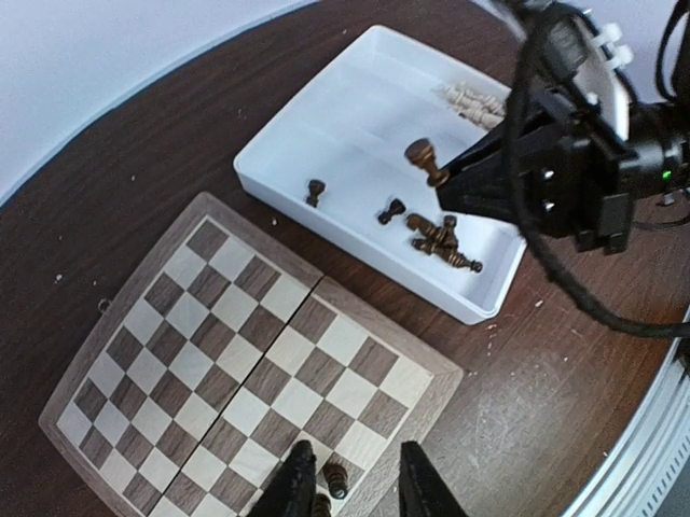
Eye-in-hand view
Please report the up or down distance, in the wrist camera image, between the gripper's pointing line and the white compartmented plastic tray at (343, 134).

up: 0.066 metres

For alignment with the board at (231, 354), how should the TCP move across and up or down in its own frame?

left: 0.102 metres; down: 0.089 metres

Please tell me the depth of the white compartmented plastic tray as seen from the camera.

0.372 metres

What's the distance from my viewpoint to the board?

0.274 metres

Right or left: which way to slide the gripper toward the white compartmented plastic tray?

left

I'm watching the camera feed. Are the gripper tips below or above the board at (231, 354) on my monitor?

below

